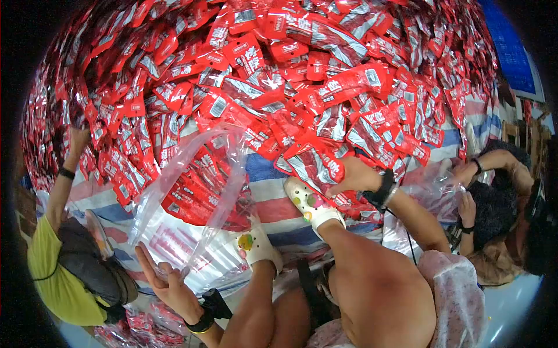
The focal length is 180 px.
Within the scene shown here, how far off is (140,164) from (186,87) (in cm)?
26.7

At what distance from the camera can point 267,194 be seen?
1.672ft

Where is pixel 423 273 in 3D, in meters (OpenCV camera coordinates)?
(0.192, 0.132, 0.170)

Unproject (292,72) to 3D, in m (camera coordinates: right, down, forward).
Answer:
(0.010, -0.264, 0.384)

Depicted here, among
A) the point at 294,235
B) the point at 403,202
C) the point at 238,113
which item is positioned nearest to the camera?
the point at 403,202

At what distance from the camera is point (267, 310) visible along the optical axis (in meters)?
0.299

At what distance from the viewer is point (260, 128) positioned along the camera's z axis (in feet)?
1.400

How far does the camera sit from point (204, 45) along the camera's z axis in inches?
11.57

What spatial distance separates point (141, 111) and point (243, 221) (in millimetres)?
393

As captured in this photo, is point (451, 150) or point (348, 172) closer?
point (348, 172)

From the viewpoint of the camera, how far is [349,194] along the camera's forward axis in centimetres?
39.2

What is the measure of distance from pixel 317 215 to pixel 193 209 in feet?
0.998

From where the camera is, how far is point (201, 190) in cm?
40.0

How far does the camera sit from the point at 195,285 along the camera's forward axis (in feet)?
1.854

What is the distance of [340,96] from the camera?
0.387m

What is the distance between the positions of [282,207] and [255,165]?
0.489 feet

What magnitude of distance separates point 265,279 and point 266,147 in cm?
34.0

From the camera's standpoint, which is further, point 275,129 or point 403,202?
point 275,129

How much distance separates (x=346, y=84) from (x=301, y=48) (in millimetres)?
137

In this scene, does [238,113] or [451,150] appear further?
[451,150]

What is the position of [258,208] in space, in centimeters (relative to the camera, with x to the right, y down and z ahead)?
(-8.6, 8.5, 51.9)

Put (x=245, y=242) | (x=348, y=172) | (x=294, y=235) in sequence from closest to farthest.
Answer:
(x=348, y=172) → (x=245, y=242) → (x=294, y=235)

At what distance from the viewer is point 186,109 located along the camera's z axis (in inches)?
14.36
